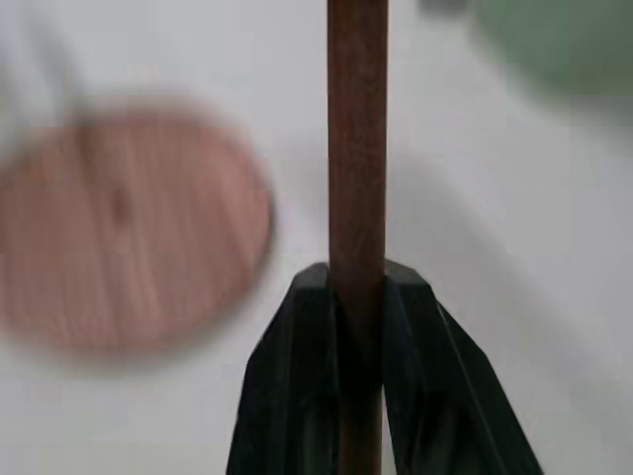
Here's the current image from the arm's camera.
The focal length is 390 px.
Operator: Ranking pixel column 61, row 208 and pixel column 368, row 267 by distance from the camera, which comes out farther?
Robot: Pixel column 61, row 208
Operator: Pixel column 438, row 348 further away than pixel column 201, row 250?
Robot: No
Operator: distance pixel column 201, row 250 and pixel column 456, row 339
I need it in centimetres.
Robot: Roughly 13.3 centimeters
Operator: depth from camera for pixel column 350, row 103
I need it in centimetres.
Robot: Roughly 7.8 centimeters
Operator: Pixel column 456, row 339 — depth? I need it in centimetres.
Robot: Roughly 6.6 centimeters
Operator: Depth reading at pixel column 341, row 70? I need it in centimetres.
Robot: Roughly 7.8 centimeters
Operator: How long would a straight line from pixel column 341, row 70 to pixel column 368, row 267 be? I need it in centimetres.
Robot: Roughly 4.0 centimeters
Operator: Estimate the true distance between pixel column 350, row 103 and pixel column 438, row 348. I need it in centimetres.
Robot: Roughly 4.9 centimeters
